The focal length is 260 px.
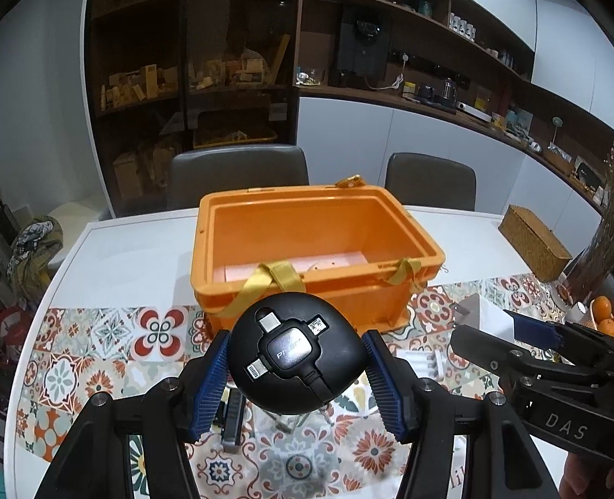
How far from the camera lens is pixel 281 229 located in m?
0.41

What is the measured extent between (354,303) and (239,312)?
138 millimetres

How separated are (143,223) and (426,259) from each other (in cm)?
59.6

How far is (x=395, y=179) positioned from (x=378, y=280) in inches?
18.92

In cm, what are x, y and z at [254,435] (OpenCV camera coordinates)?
(-6.0, 21.4, 23.8)

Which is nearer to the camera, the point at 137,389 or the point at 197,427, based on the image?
the point at 197,427

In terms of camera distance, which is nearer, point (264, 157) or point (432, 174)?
point (264, 157)

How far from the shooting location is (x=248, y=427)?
24.4 centimetres

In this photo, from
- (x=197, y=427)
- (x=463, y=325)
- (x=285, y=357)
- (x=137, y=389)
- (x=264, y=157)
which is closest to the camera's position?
(x=197, y=427)

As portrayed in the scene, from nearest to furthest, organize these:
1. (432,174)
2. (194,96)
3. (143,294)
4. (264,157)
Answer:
(143,294), (264,157), (432,174), (194,96)

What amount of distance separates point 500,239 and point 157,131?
1673 mm

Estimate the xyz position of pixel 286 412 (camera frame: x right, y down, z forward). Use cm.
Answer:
(-0.8, 6.5, 8.8)

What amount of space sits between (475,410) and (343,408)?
25.9 cm

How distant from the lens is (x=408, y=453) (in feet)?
0.74

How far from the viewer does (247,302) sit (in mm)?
231

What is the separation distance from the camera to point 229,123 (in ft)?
3.86

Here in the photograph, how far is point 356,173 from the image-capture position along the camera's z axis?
41.90 inches

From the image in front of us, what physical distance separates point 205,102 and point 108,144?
0.57 m

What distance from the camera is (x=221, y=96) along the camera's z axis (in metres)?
1.17

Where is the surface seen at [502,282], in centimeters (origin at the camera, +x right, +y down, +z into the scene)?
(47.2, 6.9, 48.6)

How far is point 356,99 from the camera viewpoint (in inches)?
33.59

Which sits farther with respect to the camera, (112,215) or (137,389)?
(112,215)

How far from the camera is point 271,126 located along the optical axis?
1204 millimetres
